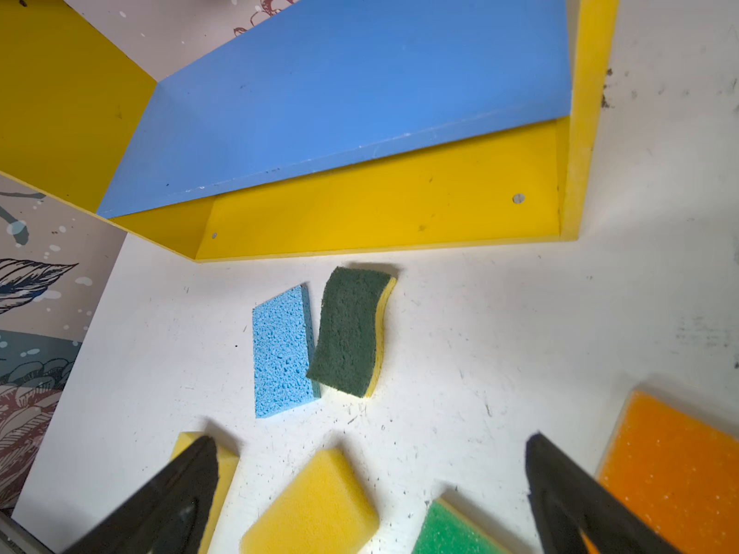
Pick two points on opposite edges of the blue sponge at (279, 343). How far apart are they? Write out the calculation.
Physical size ≈ 11.8 cm
Edges: (274, 297), (288, 408)
Size in the image = sqrt((288 - 274)^2 + (408 - 297)^2) = 112 px
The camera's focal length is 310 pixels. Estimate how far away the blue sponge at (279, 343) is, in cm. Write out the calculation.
Depth = focal length * physical size / size in the image = 310 * 11.8 / 112 = 32.7 cm
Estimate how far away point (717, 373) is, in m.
0.19
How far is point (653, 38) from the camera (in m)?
0.28
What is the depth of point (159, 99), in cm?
41.7
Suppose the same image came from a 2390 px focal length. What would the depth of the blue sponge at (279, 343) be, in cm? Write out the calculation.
Depth = focal length * physical size / size in the image = 2390 * 11.8 / 112 = 251.8 cm
